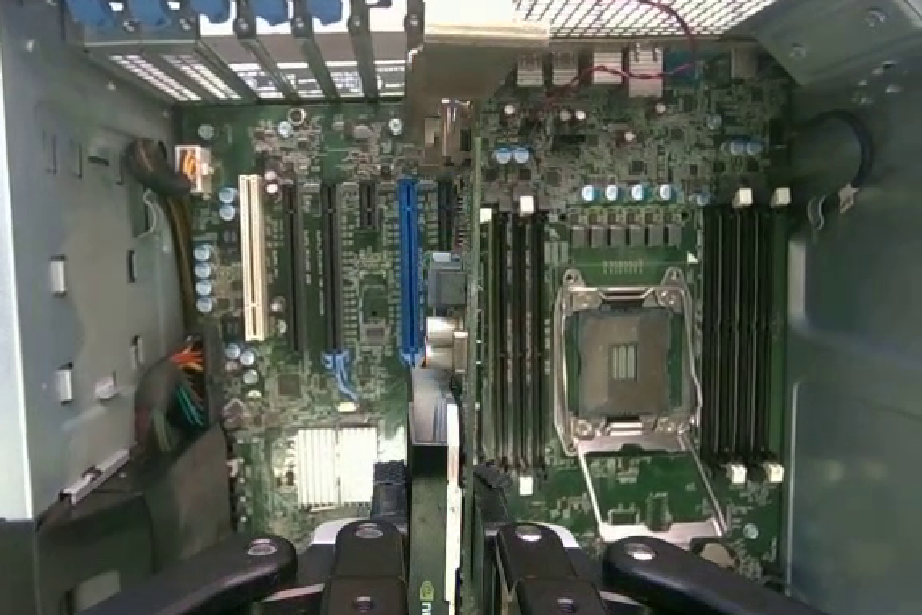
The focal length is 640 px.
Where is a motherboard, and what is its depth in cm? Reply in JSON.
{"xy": [621, 202], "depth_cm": 33.9}
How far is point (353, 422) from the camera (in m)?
0.345
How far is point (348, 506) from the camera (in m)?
0.346
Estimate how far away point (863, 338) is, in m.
0.292
